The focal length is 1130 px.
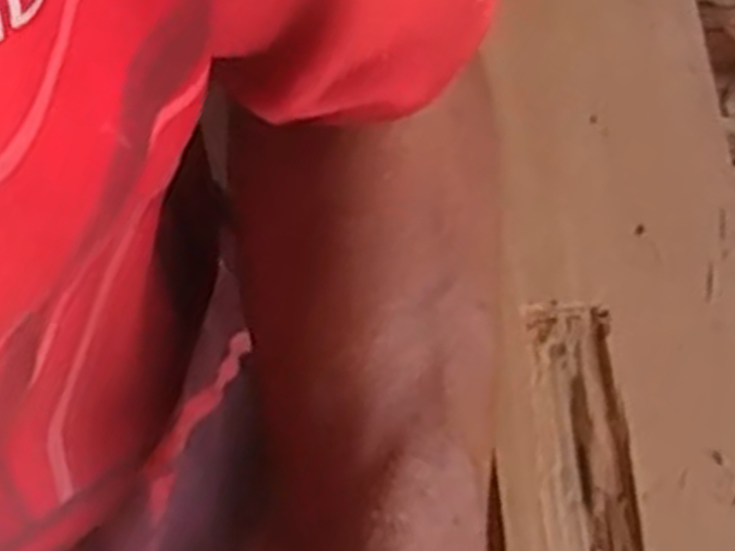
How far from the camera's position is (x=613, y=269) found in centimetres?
40.0

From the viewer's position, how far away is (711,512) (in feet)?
1.225

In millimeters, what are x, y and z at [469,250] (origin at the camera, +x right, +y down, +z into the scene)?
(29, -7, 317)

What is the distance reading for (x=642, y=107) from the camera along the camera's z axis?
426mm

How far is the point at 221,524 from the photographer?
1.535 feet

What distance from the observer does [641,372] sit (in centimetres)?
38.9

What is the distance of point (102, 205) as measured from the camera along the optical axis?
0.847 ft

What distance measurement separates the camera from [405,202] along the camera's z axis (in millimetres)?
306

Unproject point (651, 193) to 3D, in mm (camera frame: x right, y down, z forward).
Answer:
(105, -30, 413)

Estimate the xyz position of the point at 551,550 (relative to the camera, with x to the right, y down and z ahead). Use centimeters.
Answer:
(5.9, 8.8, 36.8)

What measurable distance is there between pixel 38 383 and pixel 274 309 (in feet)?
0.213

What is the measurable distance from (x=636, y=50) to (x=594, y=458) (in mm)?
161

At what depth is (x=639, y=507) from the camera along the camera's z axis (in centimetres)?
37.3

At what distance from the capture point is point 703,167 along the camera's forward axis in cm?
42.0
